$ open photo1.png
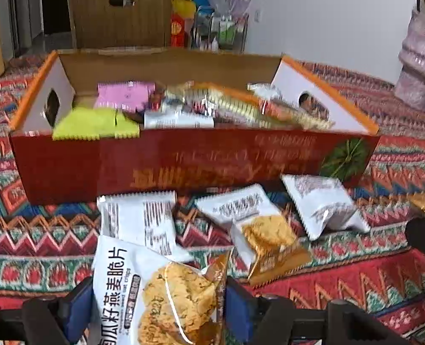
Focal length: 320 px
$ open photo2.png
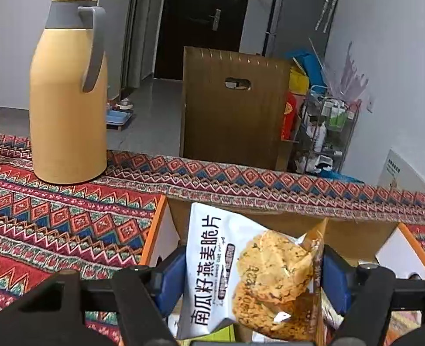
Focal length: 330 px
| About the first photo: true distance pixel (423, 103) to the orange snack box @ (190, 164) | 72.0 centimeters |
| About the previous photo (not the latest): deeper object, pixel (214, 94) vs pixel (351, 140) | Pixel (214, 94) |
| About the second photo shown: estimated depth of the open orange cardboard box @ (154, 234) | 32.3 centimeters |
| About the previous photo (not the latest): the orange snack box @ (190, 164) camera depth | 24.2 centimeters |
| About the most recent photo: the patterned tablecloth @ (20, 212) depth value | 42.5 centimeters |
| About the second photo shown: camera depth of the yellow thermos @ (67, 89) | 44.4 centimeters |
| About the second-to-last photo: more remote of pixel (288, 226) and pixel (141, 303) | Pixel (288, 226) |
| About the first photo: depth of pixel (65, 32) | 397.6 centimeters |
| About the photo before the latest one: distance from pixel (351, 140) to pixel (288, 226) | 10.7 centimeters |
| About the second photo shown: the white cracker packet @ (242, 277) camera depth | 13.4 centimeters |
